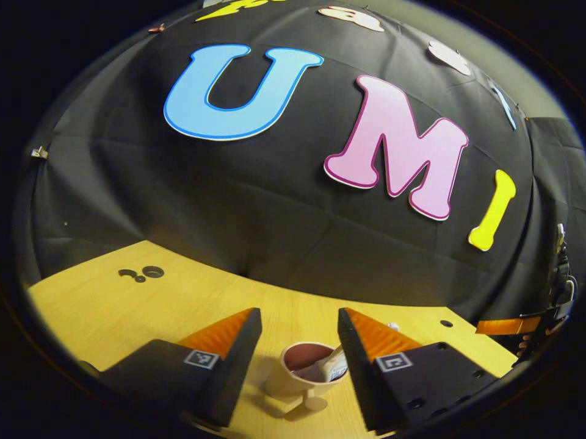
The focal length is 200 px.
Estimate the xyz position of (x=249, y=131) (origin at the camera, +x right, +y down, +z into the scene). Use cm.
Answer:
(-8.5, -19.0, 33.2)

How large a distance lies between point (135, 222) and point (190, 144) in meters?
0.30

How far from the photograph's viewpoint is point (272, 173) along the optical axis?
36.8 centimetres

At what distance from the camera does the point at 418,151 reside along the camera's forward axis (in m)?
0.34

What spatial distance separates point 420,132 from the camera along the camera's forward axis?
330 mm

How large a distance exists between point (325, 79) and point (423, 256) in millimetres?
534

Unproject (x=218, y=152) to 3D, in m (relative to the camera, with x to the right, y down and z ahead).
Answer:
(-0.149, -0.153, 0.350)

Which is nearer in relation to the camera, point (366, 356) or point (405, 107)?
point (366, 356)

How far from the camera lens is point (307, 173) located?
367 mm

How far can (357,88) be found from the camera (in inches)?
12.21

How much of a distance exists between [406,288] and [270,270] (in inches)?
14.94

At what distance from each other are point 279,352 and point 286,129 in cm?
45.0

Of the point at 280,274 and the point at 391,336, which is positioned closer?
the point at 391,336

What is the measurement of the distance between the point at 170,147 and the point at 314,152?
0.32 metres

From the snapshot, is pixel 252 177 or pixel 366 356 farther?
pixel 252 177

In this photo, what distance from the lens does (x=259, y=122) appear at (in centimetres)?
32.6

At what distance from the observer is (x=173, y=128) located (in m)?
0.32

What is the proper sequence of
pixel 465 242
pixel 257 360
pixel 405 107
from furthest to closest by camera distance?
1. pixel 465 242
2. pixel 405 107
3. pixel 257 360

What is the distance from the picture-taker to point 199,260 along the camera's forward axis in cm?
46.0

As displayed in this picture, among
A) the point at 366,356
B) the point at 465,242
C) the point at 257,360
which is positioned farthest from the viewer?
the point at 465,242

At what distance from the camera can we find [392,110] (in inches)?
12.59

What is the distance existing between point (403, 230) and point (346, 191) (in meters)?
0.17

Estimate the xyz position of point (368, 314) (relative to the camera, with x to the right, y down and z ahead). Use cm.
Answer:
(19.0, 27.7, 41.5)
